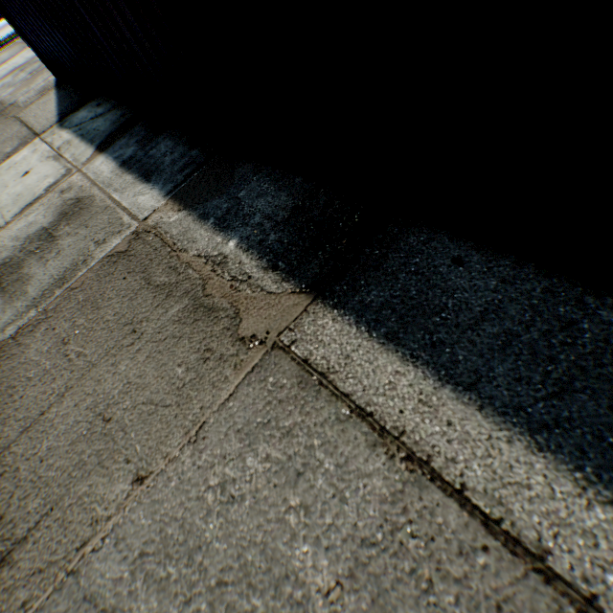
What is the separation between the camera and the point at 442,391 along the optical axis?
143 centimetres

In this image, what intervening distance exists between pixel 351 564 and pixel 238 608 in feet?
1.63

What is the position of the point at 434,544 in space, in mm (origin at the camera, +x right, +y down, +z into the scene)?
(491, 913, 1176)

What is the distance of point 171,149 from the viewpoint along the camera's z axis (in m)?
3.41

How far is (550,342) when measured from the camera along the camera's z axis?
140cm

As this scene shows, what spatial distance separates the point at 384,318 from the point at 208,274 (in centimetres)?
132

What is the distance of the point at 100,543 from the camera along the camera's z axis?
1.53 meters

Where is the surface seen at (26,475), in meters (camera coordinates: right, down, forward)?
(-1.70, 1.02, 1.85)

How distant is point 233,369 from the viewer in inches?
71.2

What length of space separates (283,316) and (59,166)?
14.1 feet

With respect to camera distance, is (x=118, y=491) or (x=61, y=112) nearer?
(x=118, y=491)

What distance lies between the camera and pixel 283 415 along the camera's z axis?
5.21 ft

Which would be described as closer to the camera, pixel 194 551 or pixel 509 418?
pixel 509 418

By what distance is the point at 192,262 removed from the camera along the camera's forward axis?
2379 millimetres

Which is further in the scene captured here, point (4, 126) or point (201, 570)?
point (4, 126)

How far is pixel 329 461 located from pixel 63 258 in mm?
3107

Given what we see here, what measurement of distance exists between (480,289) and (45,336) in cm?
313

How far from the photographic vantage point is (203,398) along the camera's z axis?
1768 millimetres

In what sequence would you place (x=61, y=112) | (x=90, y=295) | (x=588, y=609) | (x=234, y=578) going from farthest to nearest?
(x=61, y=112)
(x=90, y=295)
(x=234, y=578)
(x=588, y=609)

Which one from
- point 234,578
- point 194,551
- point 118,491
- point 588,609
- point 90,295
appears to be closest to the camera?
point 588,609

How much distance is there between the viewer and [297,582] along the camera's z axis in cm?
124

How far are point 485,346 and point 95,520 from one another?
2171 millimetres

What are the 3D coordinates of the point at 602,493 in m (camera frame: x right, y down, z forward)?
(1.08, 0.68, 1.11)
